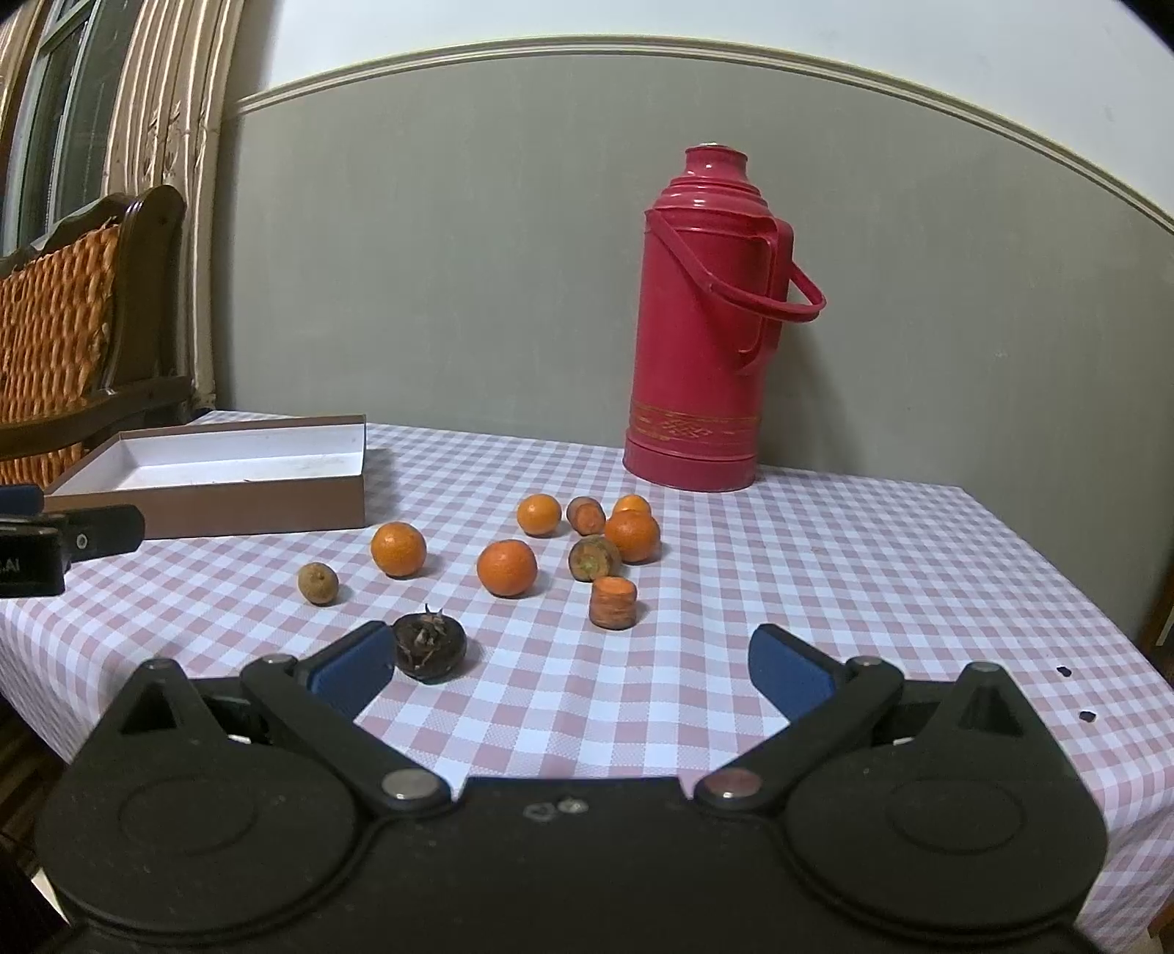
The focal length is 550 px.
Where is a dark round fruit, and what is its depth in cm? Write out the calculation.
Pixel: (430, 641)
Edges: (415, 613), (443, 678)
Apparent size = √((443 − 415)² + (678 − 613)²) = 71 px
Real size ≈ 3.6 cm
Depth = focal length × real size / apparent size = 550 × 3.6 / 71 = 27.9 cm
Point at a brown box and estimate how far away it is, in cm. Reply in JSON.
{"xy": [275, 494], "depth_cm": 39.5}
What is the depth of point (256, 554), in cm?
37.2
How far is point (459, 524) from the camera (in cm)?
45.4
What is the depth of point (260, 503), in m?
0.392
